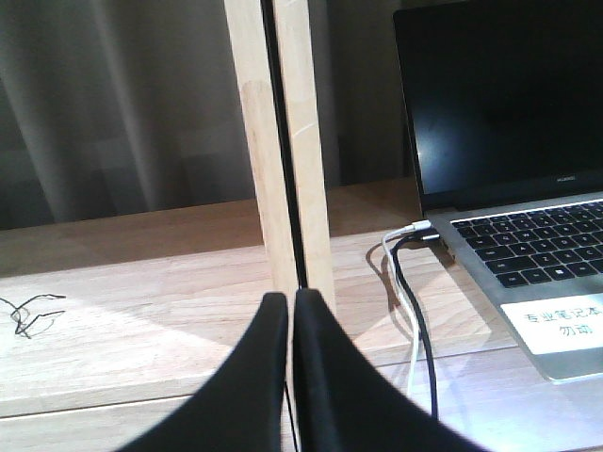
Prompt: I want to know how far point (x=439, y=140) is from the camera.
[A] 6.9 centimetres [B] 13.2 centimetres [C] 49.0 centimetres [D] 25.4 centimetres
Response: [C]

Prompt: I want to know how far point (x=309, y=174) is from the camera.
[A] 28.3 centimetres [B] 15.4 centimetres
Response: [A]

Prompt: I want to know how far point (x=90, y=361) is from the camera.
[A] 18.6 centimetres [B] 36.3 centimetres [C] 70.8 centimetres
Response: [B]

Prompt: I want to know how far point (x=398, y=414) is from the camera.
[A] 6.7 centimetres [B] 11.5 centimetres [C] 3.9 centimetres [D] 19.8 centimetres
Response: [A]

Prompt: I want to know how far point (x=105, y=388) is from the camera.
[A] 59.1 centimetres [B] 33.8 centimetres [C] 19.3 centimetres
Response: [B]

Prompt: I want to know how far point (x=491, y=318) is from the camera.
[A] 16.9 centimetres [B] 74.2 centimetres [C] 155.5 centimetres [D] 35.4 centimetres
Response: [D]

